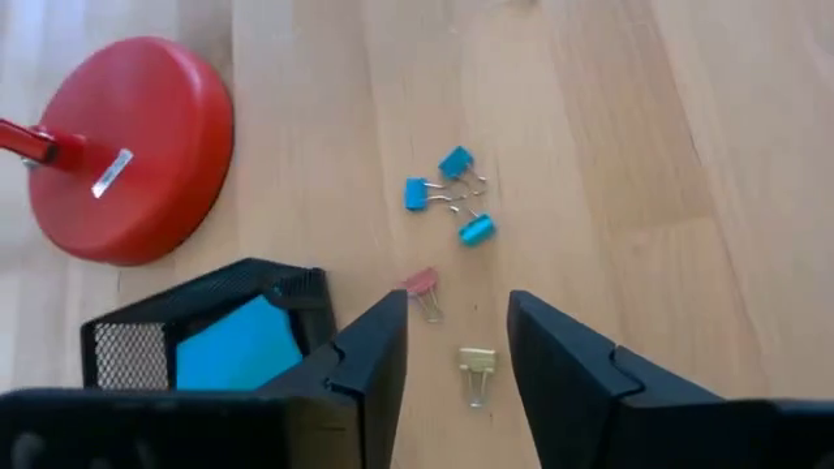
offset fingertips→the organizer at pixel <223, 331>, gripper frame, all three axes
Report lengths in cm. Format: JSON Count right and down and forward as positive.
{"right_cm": -11.5, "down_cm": 6.7, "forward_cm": 9.6}
